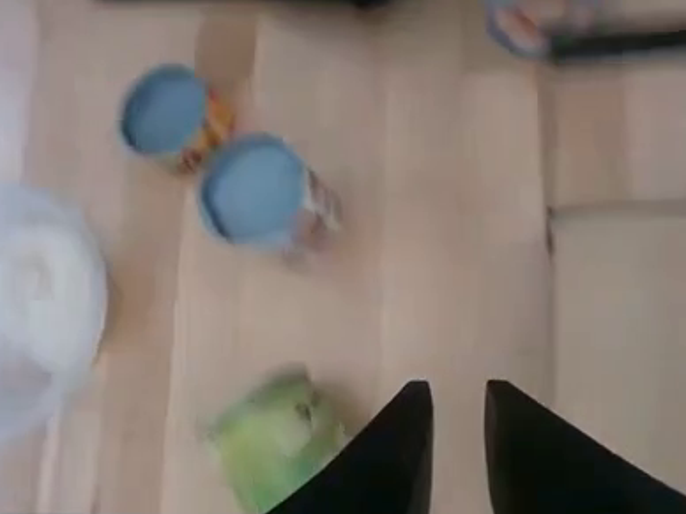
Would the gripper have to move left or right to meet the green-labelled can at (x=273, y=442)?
Left, that's it.
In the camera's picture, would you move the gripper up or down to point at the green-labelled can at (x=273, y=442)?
Move down in the image.
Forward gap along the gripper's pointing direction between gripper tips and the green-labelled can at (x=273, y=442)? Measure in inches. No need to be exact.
5 in ahead.
